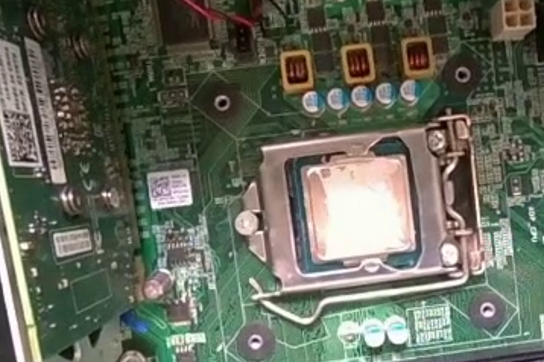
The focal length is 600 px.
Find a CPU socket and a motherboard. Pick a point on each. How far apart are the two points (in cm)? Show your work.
CPU socket: pixel (359, 210), depth ≈ 18.4 cm
Motherboard: pixel (290, 116), depth ≈ 18.5 cm
Difference in the image plane ≈ 3.6 cm
Depth difference = 18.5 - 18.4 = 0.1 cm
Distance = sqrt(difference in the image plane^2 + depth difference^2) = sqrt(3.6^2 + 0.1^2) = 3.6 cm
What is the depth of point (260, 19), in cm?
18.3
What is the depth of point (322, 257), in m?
0.185
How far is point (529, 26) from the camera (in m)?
0.176
